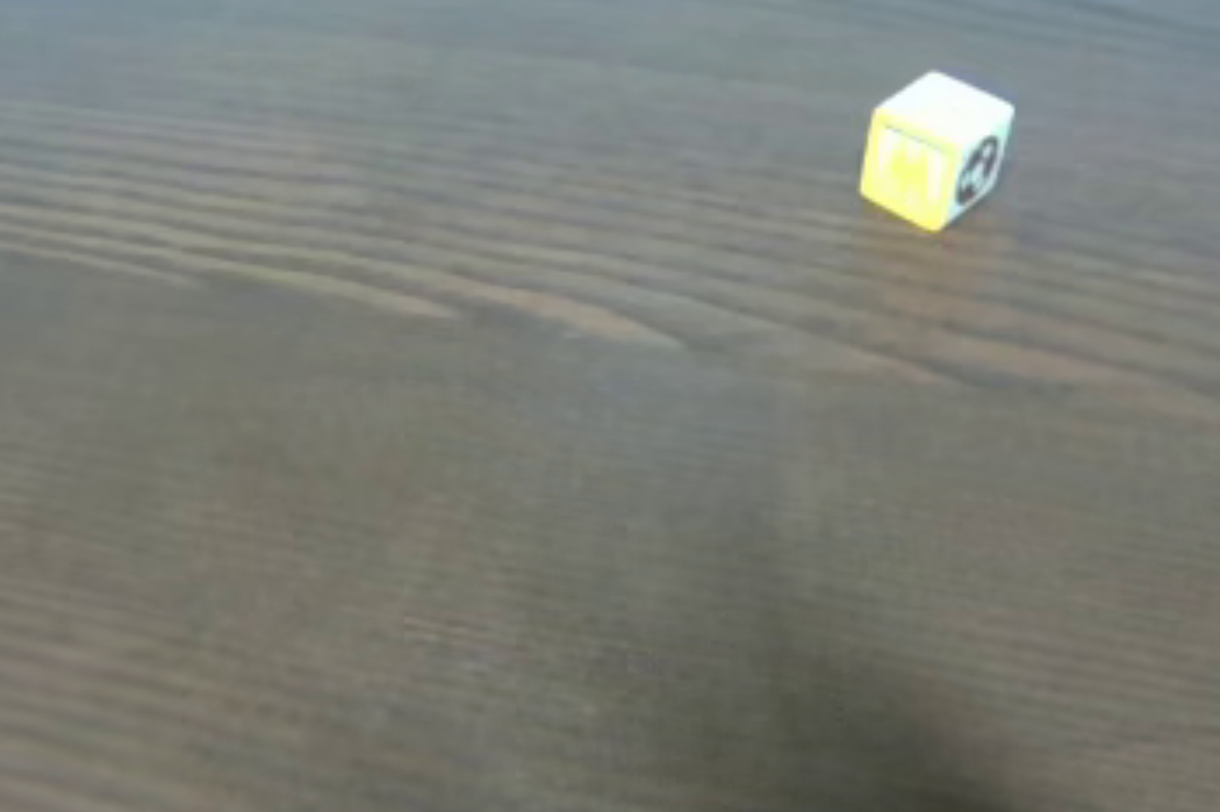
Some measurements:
[INFO] true width of the yellow cube @ [942, 127]: 4.0 cm
[INFO] sensor-to-yellow cube @ [942, 127] distance: 32.3 cm
